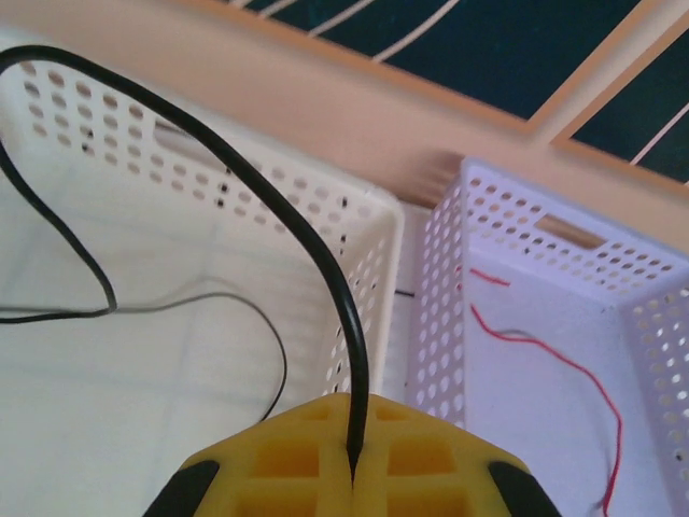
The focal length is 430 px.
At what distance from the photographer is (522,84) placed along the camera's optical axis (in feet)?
1.00

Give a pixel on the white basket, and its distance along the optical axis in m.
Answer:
(371,253), 0.280 m

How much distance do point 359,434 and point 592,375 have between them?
0.37 m

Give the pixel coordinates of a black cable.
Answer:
(262, 186)

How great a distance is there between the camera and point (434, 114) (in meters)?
0.33

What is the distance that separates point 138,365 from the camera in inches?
9.39

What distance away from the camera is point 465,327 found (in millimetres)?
246

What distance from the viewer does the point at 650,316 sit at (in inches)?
15.69

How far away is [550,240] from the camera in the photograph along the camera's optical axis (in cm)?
37.6

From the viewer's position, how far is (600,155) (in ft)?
1.18

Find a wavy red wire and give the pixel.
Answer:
(563, 358)

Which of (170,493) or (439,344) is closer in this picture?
(170,493)

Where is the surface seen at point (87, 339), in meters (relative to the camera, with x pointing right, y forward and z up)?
(-0.142, 0.235, -0.044)

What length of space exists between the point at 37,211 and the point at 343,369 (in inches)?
8.28

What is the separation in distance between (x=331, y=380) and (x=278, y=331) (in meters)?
0.05

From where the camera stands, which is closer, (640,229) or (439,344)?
(439,344)

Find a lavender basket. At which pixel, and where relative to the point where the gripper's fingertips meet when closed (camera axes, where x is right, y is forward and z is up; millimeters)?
[452,291], offset (71, 186, 14)

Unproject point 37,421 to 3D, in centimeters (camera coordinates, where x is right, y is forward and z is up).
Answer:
(-15.1, 20.8, -7.9)

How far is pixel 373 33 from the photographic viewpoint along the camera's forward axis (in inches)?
10.86

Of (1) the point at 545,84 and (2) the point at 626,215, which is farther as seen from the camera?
(2) the point at 626,215

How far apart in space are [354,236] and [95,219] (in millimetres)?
169
